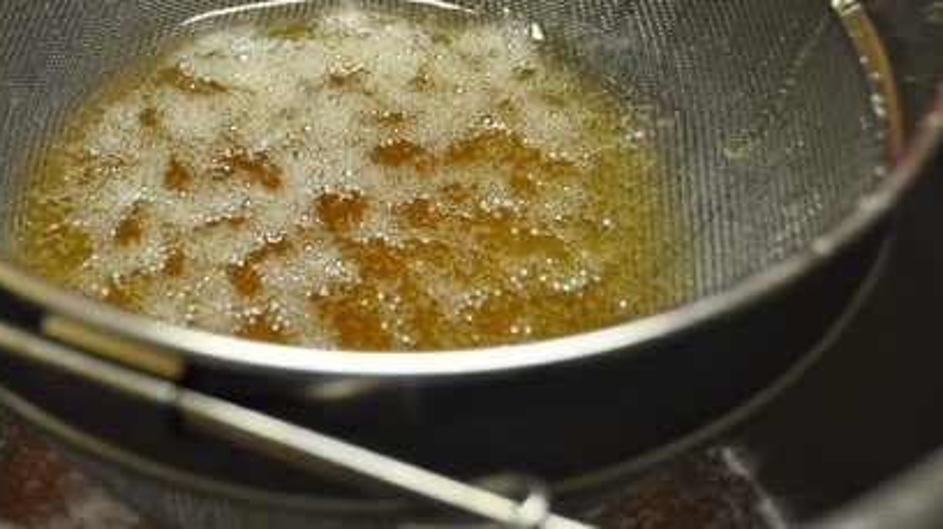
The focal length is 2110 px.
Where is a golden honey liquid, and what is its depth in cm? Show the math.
Pixel: (350, 183)
Edges: (26, 179), (655, 192)
Size in the image = sqrt((655 - 26)^2 + (192 - 179)^2) = 629 px
Actual size: about 13.9 cm
Depth = focal length * actual size / size in the image = 2110 * 13.9 / 629 = 46.6 cm
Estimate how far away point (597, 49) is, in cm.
49.4
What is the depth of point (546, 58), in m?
0.496
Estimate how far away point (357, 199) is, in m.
0.462
